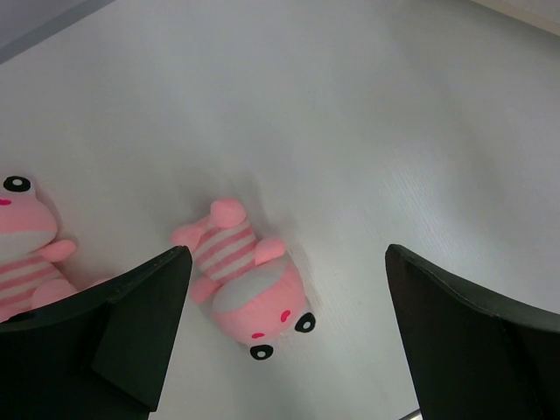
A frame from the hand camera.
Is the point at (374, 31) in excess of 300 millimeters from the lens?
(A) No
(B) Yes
B
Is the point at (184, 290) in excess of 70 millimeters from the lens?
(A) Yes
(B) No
A
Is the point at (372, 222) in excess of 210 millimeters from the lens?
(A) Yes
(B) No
A
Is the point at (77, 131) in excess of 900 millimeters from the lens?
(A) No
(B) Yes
A
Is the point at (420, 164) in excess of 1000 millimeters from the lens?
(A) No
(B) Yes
A
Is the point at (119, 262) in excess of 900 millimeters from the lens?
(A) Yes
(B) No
B
